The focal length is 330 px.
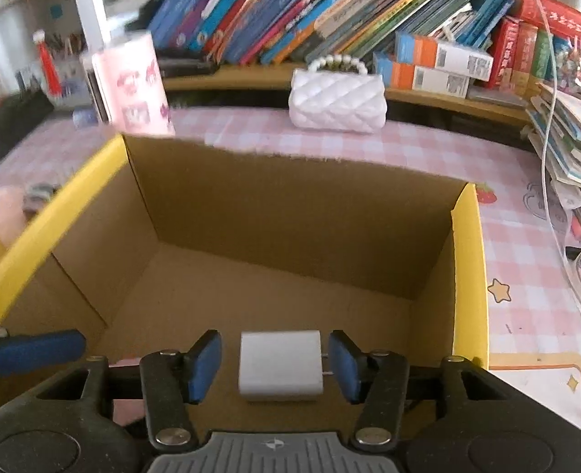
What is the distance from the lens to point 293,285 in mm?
272

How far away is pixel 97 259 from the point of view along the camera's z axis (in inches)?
8.71

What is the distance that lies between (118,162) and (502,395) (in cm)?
25.6

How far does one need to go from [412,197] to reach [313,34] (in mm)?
422

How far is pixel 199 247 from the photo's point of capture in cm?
29.3

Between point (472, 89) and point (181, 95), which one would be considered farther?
point (181, 95)

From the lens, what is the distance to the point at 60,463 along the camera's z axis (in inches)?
1.50

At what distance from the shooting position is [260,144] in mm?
421

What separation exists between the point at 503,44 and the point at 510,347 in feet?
1.517

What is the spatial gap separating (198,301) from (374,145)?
11.50 inches

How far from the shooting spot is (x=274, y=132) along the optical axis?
443mm

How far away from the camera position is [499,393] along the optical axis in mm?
65

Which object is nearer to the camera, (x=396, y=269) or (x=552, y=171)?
(x=396, y=269)

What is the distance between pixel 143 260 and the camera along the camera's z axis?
0.928ft

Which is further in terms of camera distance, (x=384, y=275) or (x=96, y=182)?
(x=384, y=275)

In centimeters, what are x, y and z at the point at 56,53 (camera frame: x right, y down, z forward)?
(-59.4, -49.2, 63.3)

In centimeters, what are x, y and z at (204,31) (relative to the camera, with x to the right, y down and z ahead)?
(-14.1, -35.3, 49.4)

